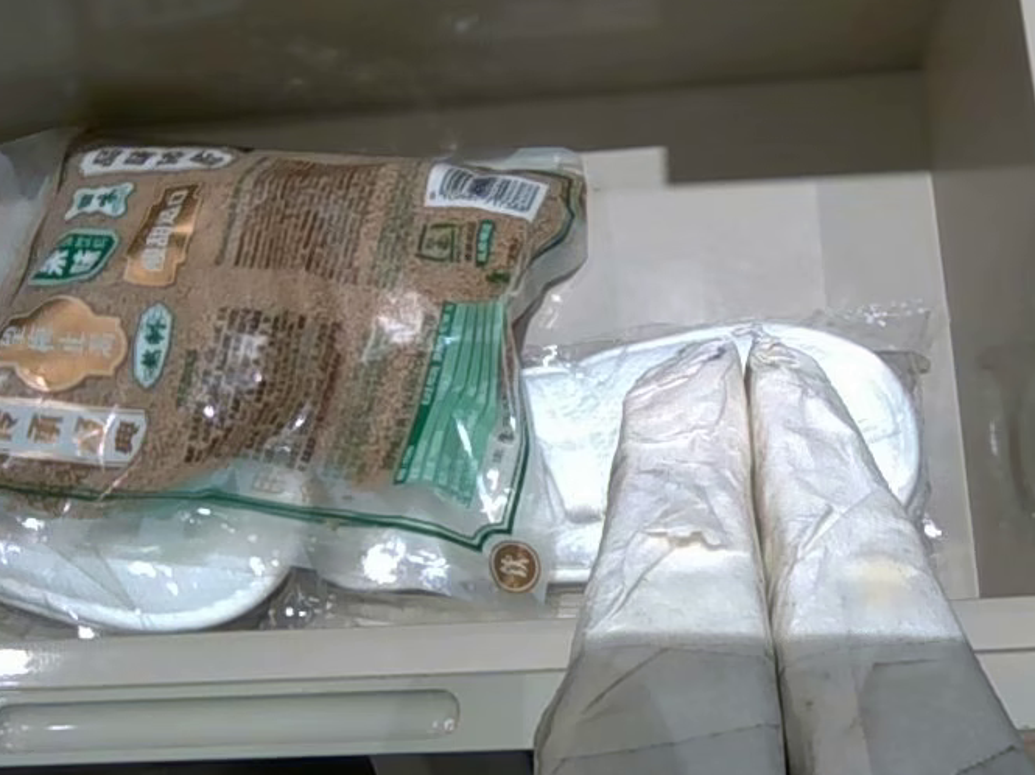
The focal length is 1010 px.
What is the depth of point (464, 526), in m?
0.420
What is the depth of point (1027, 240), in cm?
35.9
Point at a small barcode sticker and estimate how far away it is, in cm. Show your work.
Position in the image: (508, 195)
Edge pixels: (427, 184), (544, 200)
Size in pixels = √((544 − 427)² + (200 − 184)²) = 118 px
True size ≈ 5.6 cm
Depth = focal length × true size ÷ size in pixels = 1010 × 5.6 ÷ 118 = 47.9 cm
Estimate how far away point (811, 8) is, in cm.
45.3
